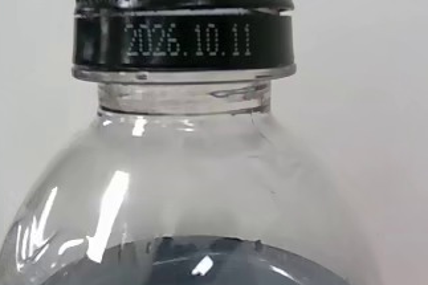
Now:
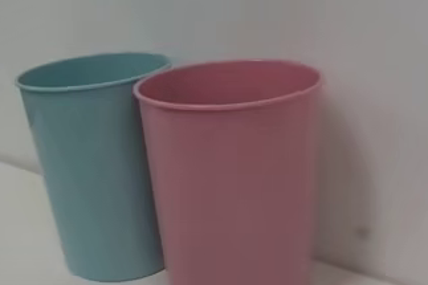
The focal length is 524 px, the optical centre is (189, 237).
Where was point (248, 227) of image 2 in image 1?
out of view
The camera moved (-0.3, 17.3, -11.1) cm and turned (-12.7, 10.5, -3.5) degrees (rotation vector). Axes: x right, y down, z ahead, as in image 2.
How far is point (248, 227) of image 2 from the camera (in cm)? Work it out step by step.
In image 1: out of view, so can't triangulate
Depth by eye: about 43.7 cm
